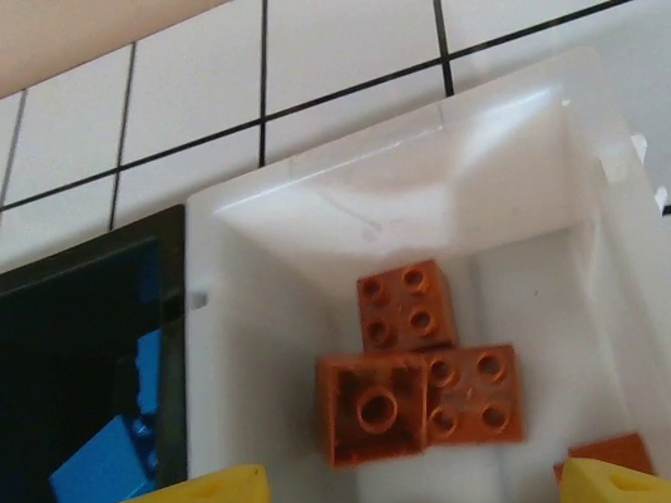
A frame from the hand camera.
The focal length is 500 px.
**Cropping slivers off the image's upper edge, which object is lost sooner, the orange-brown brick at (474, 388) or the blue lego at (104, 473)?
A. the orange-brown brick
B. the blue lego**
A

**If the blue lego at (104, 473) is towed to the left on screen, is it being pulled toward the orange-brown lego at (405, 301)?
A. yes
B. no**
B

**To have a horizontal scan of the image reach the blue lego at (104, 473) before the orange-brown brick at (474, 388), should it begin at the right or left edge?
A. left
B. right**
A

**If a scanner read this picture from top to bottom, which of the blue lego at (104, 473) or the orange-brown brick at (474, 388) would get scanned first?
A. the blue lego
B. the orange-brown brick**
B

